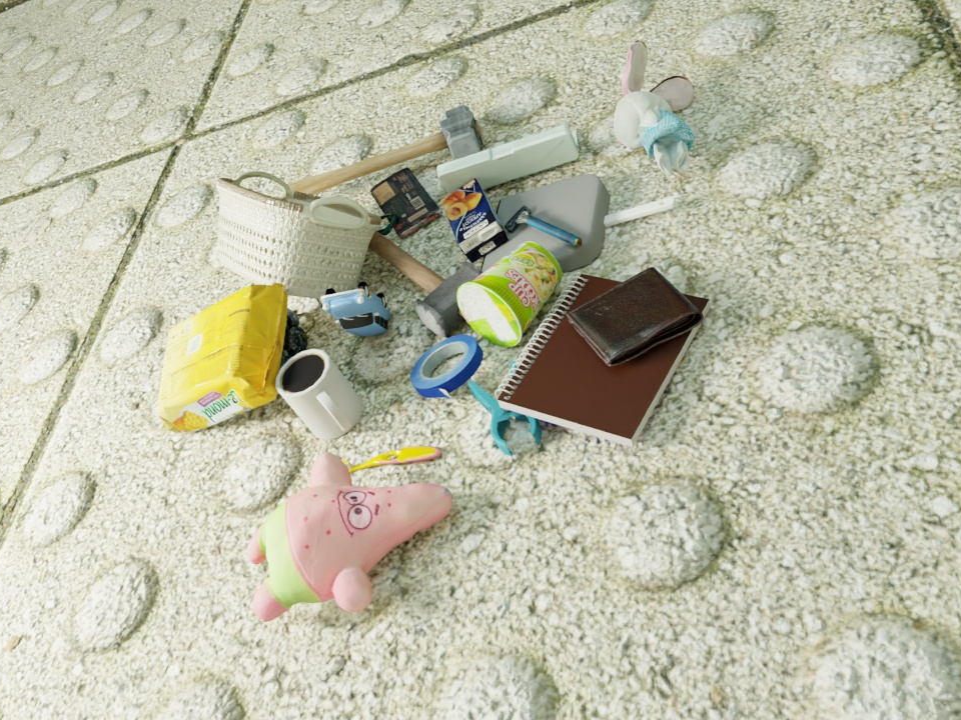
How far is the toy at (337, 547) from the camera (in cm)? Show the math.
Edge pixels: (254, 612), (449, 490)
Actual span across the view ≈ 24.5 cm
Apparent span = √((449 - 254)² + (612 - 490)²) = 230 px
Focal length ≈ 920 px
Distance from the camera = focal length · actual span / apparent span = 920 · 24.5 / 230 = 98.0 cm
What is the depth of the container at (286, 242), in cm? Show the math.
Edge pixels: (217, 184), (375, 233)
Actual span across the view ≈ 23.2 cm
Apparent span = √((375 - 217)² + (233 - 184)²) = 165 px
Distance from the camera = focal length · actual span / apparent span = 920 · 23.2 / 165 = 129.4 cm
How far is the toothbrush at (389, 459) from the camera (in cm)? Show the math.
Edge pixels: (349, 467), (441, 452)
Actual span across the view ≈ 10.9 cm
Apparent span = √((441 - 349)² + (467 - 452)²) = 93 px
Distance from the camera = focal length · actual span / apparent span = 920 · 10.9 / 93 = 107.8 cm
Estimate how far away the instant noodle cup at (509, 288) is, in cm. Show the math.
Edge pixels: (470, 326), (559, 264)
Actual span across the view ≈ 13.3 cm
Apparent span = √((559 - 470)² + (326 - 264)²) = 108 px
Distance from the camera = focal length · actual span / apparent span = 920 · 13.3 / 108 = 113.3 cm
